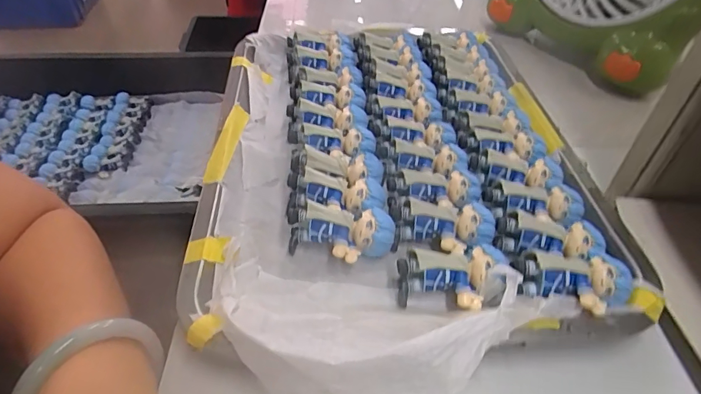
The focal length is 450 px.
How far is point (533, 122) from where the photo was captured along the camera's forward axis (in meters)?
0.339

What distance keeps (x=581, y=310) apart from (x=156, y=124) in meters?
0.787

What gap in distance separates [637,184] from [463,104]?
0.436 ft

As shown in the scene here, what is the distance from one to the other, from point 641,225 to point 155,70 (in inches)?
33.07

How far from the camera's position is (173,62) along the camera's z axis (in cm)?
84.4

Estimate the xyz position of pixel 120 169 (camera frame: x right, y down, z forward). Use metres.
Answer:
(-0.375, -0.045, 0.726)

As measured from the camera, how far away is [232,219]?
289 millimetres

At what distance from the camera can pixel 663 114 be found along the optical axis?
10.62 inches

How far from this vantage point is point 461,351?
0.191 metres

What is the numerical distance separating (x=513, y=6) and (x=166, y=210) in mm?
459

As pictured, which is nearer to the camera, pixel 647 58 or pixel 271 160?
pixel 271 160

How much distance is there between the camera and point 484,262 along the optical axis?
0.243m

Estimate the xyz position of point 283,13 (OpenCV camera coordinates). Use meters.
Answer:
(-0.112, -0.304, 0.740)

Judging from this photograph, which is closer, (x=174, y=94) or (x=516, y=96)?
(x=516, y=96)

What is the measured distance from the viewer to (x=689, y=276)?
26.0cm

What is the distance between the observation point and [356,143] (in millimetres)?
323

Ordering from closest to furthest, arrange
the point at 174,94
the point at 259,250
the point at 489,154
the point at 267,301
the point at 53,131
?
the point at 267,301, the point at 259,250, the point at 489,154, the point at 53,131, the point at 174,94

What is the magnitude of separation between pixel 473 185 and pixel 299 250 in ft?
0.392

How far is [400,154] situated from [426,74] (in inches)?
4.42

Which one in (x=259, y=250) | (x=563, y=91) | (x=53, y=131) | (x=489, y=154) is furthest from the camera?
(x=53, y=131)

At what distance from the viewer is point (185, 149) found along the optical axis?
30.46 inches

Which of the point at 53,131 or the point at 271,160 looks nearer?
the point at 271,160

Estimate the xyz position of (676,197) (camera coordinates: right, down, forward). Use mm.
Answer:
(216, 1, 295)
